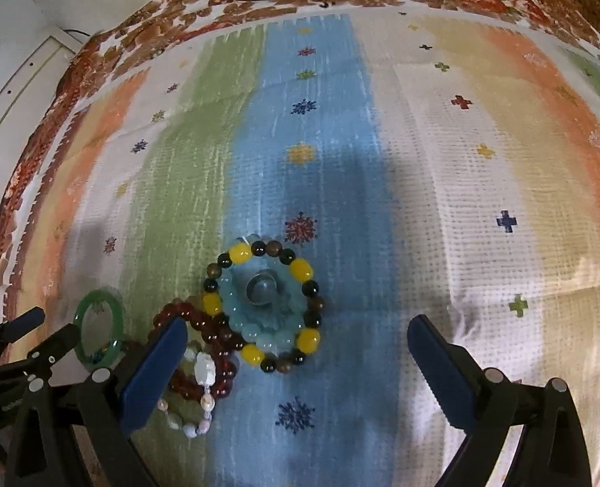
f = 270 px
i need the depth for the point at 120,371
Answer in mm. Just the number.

68

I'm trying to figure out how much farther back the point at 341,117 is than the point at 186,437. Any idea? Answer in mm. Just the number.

65

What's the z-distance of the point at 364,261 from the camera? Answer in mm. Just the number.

163

